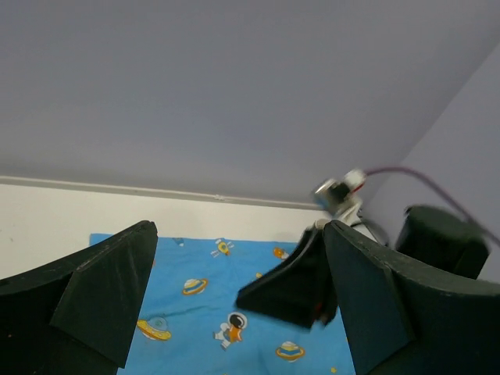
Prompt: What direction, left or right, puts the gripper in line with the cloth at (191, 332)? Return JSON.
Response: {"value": "left"}

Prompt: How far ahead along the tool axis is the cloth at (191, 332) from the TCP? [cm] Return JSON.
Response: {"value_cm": 5.3}

